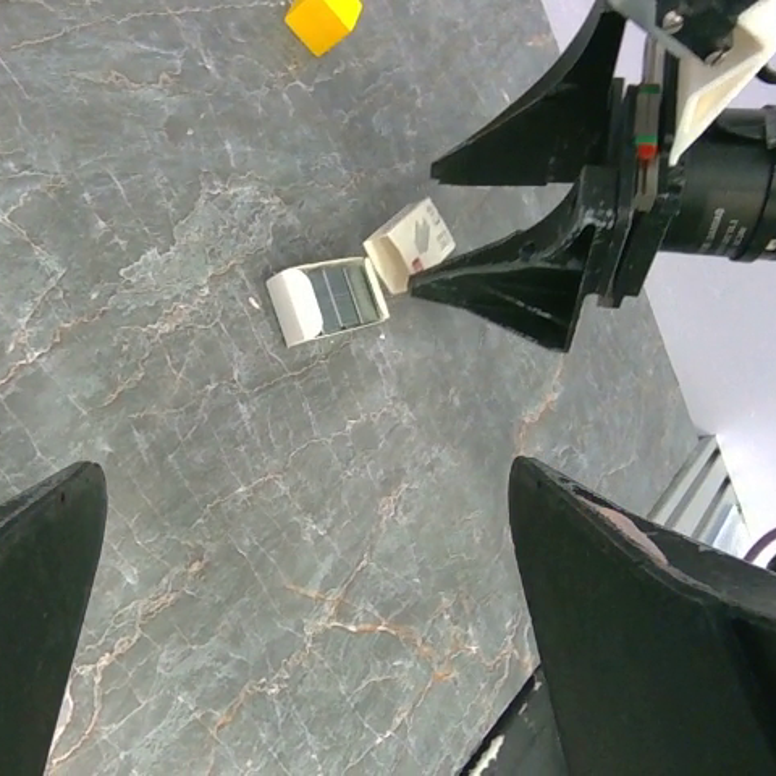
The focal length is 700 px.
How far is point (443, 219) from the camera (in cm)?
40.8
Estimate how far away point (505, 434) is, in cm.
40.0
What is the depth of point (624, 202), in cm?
22.8
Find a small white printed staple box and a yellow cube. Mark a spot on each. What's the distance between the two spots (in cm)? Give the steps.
Small white printed staple box: at (328, 299), depth ≈ 29.9 cm
Yellow cube: at (319, 36), depth ≈ 34.8 cm
Offset across the image ≈ 13.8 cm
Depth offset = 34.8 − 29.9 = 4.9 cm
Total distance = √(offset across the image² + depth offset²) = √(13.8² + 4.9²) = 14.6 cm
